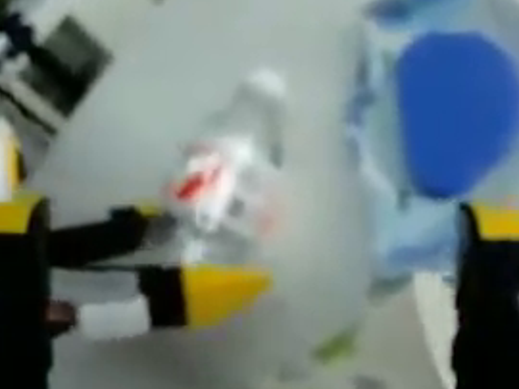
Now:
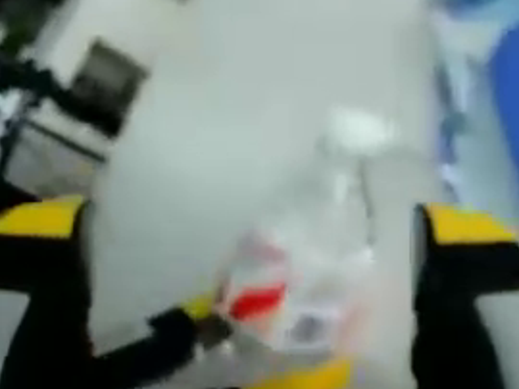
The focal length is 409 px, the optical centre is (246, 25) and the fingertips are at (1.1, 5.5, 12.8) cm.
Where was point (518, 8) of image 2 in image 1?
[429, 23]
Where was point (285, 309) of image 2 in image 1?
[219, 188]
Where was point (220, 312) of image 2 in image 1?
[165, 206]
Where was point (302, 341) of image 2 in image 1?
[231, 216]
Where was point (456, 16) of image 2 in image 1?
[382, 23]
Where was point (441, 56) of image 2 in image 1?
[364, 50]
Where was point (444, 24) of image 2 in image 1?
[372, 27]
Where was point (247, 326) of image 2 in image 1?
[187, 205]
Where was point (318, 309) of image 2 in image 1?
[243, 192]
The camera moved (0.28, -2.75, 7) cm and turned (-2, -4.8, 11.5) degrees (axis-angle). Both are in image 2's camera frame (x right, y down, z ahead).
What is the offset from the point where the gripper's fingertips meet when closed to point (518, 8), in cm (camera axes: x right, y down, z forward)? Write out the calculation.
Match in image 1: (429, 23)
Lens distortion: too large to triangulate
Depth ≈ 17.3 cm
Right of the camera ≈ 13.6 cm
Down from the camera ≈ -0.9 cm
From the fingertips = (right, down, depth) - fingertips = (13.6, -0.9, 17.3) - (1.1, 5.5, 12.8) = (12.5, -6.4, 4.5) cm
If I closed now, would that point be between the fingertips? no
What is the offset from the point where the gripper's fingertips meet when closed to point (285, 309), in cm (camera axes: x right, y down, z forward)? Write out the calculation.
Match in image 1: (219, 188)
Lens distortion: too large to triangulate
Depth ≈ 14.0 cm
Right of the camera ≈ 1.6 cm
Down from the camera ≈ 11.8 cm
From the fingertips = (right, down, depth) - fingertips = (1.6, 11.8, 14.0) - (1.1, 5.5, 12.8) = (0.5, 6.3, 1.2) cm
If I closed now, would that point be between the fingertips? no
